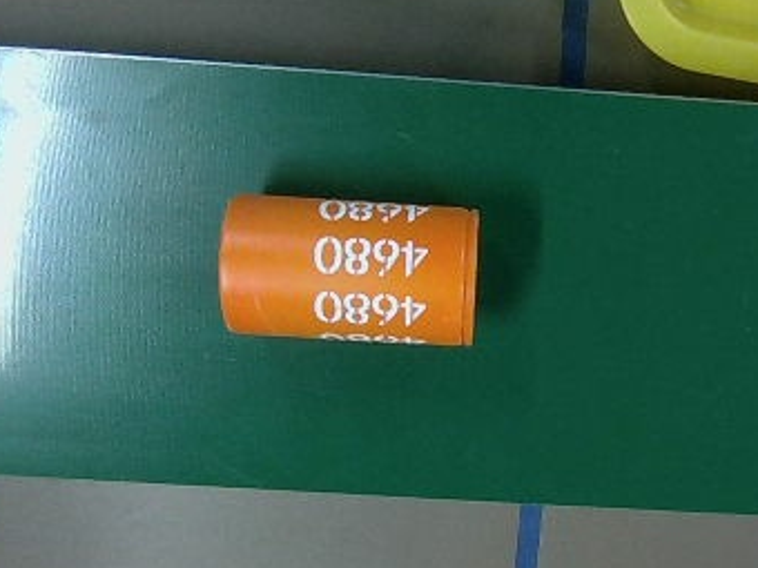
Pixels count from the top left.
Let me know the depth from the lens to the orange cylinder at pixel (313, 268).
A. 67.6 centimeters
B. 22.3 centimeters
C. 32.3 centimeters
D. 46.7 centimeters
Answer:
C
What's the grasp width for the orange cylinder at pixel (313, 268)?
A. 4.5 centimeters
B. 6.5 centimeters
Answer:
A
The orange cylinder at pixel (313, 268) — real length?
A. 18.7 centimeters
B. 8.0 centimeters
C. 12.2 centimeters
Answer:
B
